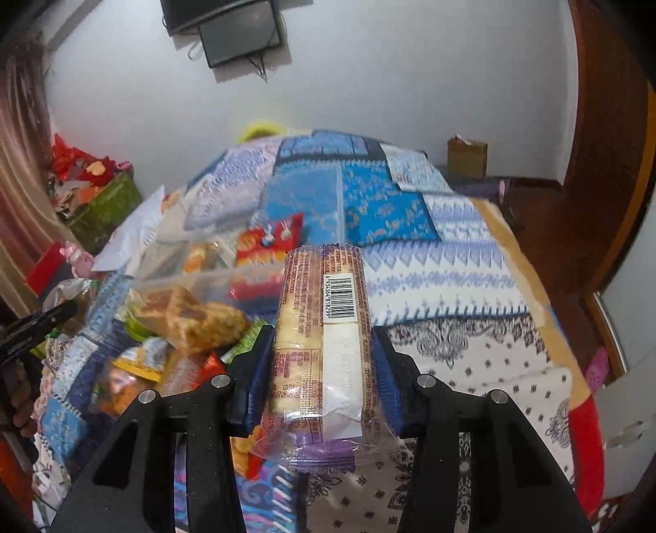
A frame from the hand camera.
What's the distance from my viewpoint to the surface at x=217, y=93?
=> 1030 mm
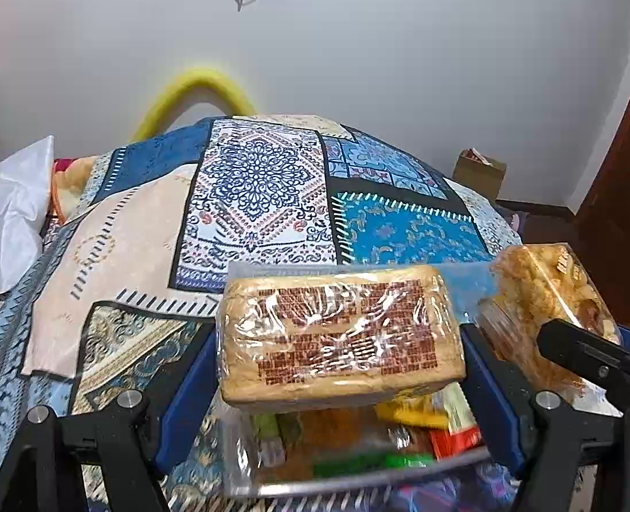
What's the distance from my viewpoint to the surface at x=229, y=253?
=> 365 mm
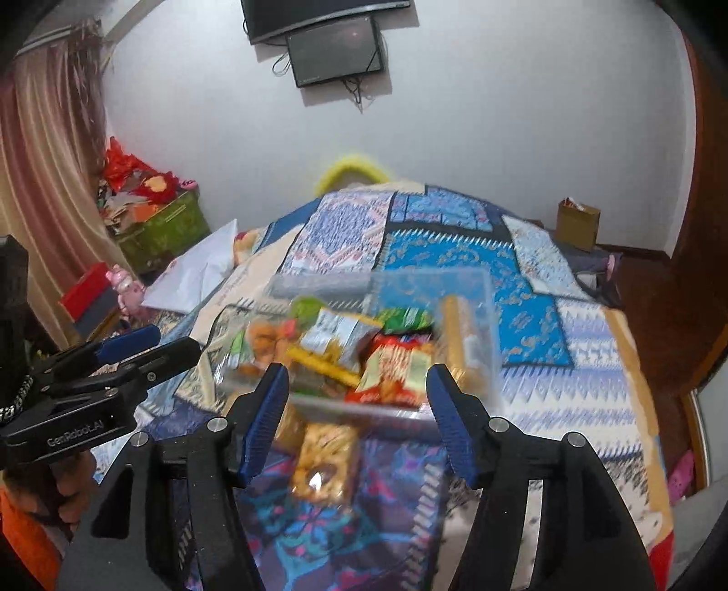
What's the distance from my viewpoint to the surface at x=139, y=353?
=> 167 mm
